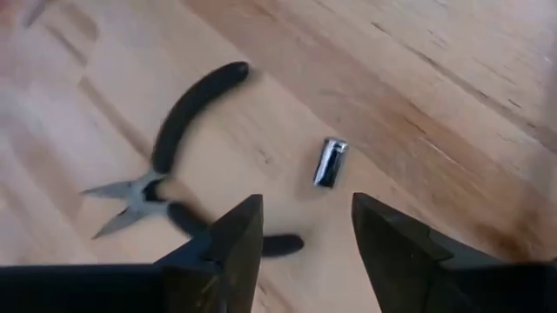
<question>How long does the small metal socket at (335, 146) measure from end to end?</question>
<answer>Somewhere around 2.2 cm.</answer>
<question>I'd like the distance from the camera to the small metal socket at (335, 146).</question>
<answer>The depth is 12.5 cm.</answer>
